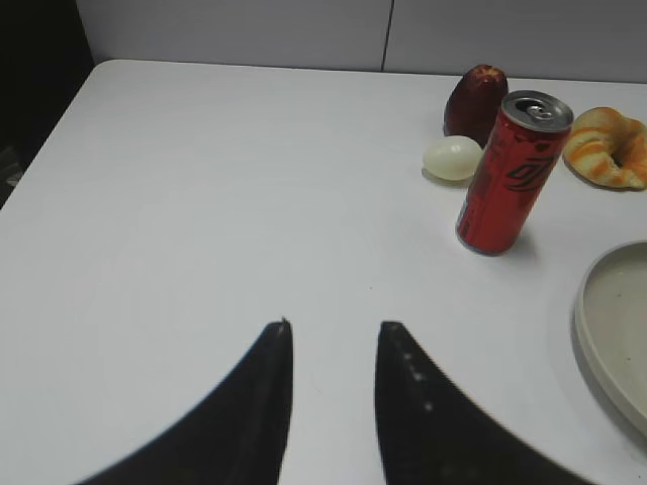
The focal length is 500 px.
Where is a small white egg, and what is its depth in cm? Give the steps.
Position in the image: (452, 157)
Edge pixels: (452, 136), (452, 180)
Span in pixels = 180 - 136 = 44 px
Physical span ≈ 4.3 cm
Distance = focal length × physical span / span in pixels = 500 × 4.3 / 44 = 48.9 cm
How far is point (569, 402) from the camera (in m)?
0.347
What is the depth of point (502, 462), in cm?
6.7
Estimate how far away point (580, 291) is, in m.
0.376
